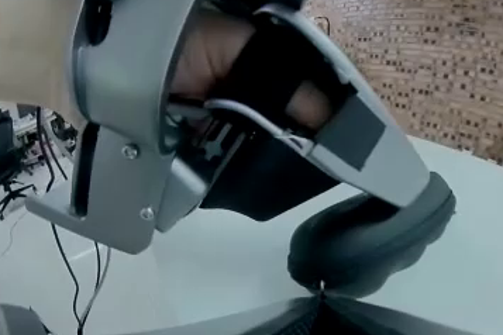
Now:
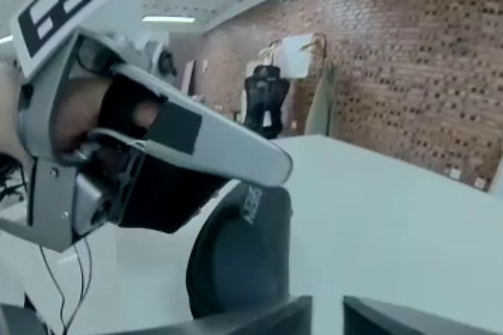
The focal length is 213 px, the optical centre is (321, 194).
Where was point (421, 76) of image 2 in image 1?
[429, 57]
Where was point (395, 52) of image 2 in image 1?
[400, 33]
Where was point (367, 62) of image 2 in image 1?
[371, 44]
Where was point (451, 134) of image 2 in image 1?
[461, 115]
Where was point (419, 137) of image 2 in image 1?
[428, 118]
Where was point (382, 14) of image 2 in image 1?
out of view
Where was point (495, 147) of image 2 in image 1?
out of view
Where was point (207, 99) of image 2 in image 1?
hidden
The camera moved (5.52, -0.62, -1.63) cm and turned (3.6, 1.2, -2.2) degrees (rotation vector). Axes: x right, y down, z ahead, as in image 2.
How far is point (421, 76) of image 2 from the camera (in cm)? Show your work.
In image 1: (429, 57)
Lens distortion: too large to triangulate
Depth ≈ 176.0 cm
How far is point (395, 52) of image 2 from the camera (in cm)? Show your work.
In image 1: (400, 33)
Lens distortion: too large to triangulate
Depth ≈ 184.9 cm
